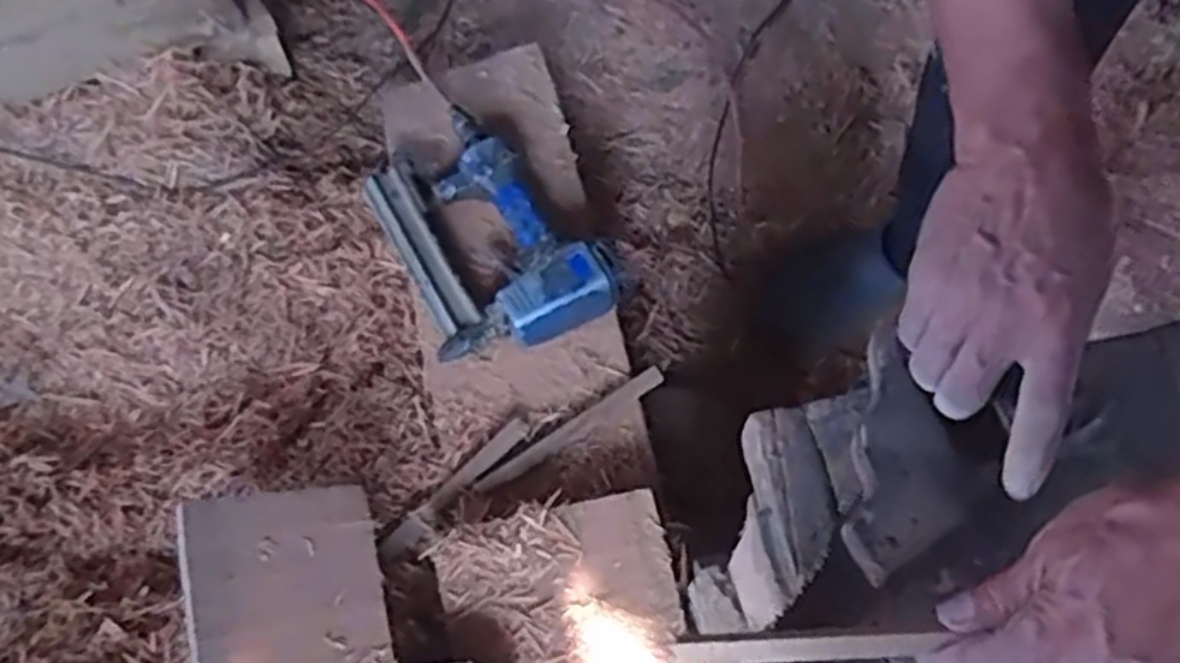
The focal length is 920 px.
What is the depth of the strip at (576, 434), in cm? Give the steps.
Edge pixels: (480, 494), (662, 373)
True size ≈ 18.6 cm
Size in pixels = sqrt((662 - 480)^2 + (494 - 373)^2) = 219 px
Distance = focal length * true size / size in pixels = 920 * 18.6 / 219 = 78.1 cm
